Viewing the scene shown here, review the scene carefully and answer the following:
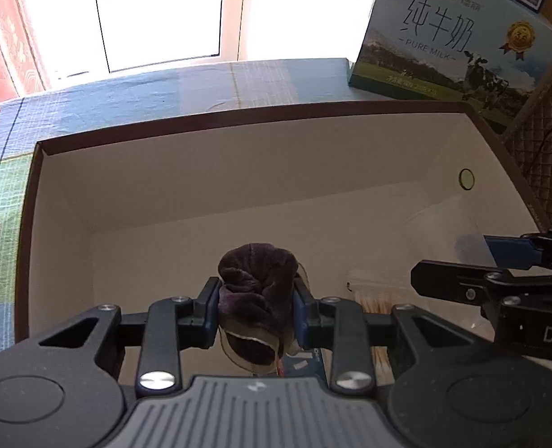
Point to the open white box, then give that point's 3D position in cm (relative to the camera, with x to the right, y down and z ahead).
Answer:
(218, 188), at (-4.4, -2.8, 25.6)

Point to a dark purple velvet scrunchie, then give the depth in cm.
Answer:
(254,291), 13.7 cm

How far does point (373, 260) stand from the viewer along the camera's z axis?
291 millimetres

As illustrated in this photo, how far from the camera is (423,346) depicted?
73 mm

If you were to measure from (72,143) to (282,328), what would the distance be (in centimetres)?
16.3

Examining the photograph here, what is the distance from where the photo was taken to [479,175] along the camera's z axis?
261mm

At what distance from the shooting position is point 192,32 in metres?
1.367

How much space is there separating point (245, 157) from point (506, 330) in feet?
0.638

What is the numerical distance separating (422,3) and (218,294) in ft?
1.261

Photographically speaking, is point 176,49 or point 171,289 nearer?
point 171,289

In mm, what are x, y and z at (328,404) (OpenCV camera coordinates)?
(10, 34, 56)

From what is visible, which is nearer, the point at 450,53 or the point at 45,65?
the point at 450,53

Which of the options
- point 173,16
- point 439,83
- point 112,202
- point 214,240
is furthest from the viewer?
point 173,16

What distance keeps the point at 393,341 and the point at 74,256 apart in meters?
0.214

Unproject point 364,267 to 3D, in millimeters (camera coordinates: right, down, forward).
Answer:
(77, 39, 284)

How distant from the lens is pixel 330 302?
0.106 metres

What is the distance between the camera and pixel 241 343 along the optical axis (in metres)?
0.133

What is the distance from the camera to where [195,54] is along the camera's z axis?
1.484 m

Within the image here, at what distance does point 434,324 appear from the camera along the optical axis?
0.281ft
